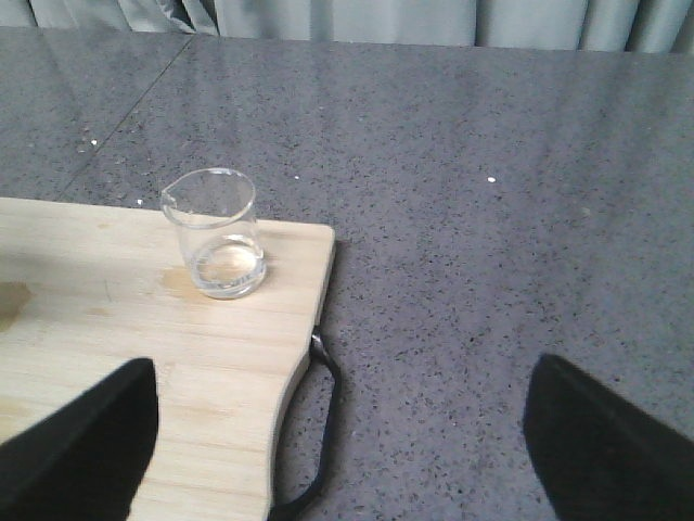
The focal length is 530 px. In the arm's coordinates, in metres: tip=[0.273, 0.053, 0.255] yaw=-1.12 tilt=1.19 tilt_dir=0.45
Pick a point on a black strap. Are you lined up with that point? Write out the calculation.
Black strap: at (311, 491)
Spot straight below the gripper: below the picture
Gap right in the picture ≈ -0.020 m
Gap up in the picture ≈ 0.035 m
Picture right, in the arm's axes = (cos(yaw), sin(yaw)) = (cos(-1.12), sin(-1.12)) = (0.436, -0.900)
Picture up, in the arm's axes = (-sin(yaw), cos(yaw)) = (0.900, 0.436)
Move = gap right * picture right + gap up * picture up = -0.020 * (0.436, -0.900) + 0.035 * (0.900, 0.436) = (0.023, 0.033) m
New position = tip + move = (0.273, 0.053) + (0.023, 0.033) = (0.296, 0.086) m
Distance to move = sqrt(0.023^2 + 0.033^2) = 0.040 m
Lined up (within 0.02 m)? 0.040 >= 0.02, so no
